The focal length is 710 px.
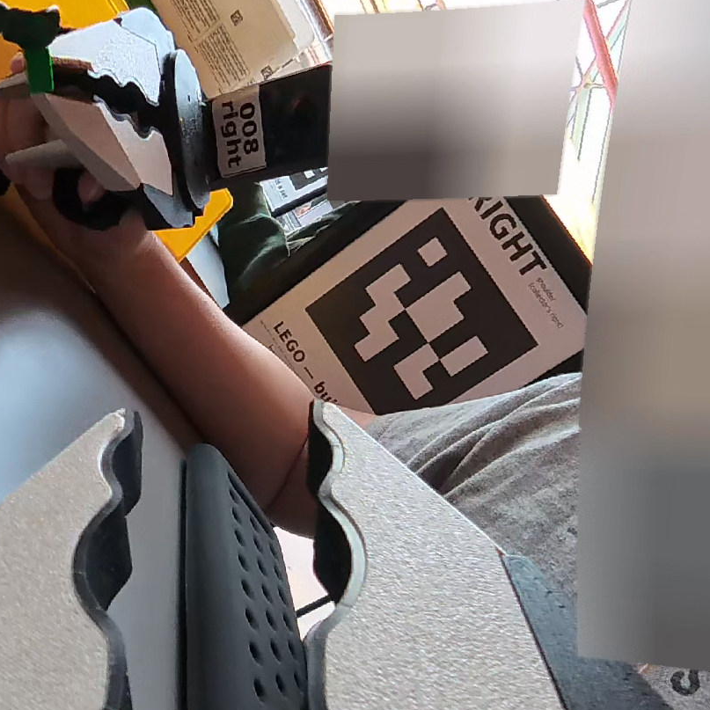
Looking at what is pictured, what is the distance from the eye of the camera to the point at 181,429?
46.2 cm

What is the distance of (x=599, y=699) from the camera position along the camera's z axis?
0.07 m

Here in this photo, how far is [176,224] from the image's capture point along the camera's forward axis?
345 mm

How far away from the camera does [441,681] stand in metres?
0.07

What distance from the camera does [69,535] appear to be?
8.9cm

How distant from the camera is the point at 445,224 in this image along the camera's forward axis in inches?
27.10
